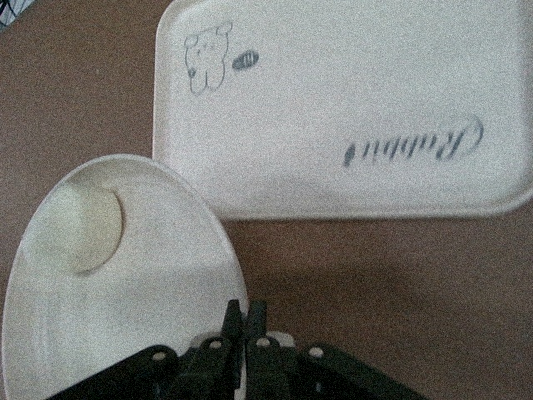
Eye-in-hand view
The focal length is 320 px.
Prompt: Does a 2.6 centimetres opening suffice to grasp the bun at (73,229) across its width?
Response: no

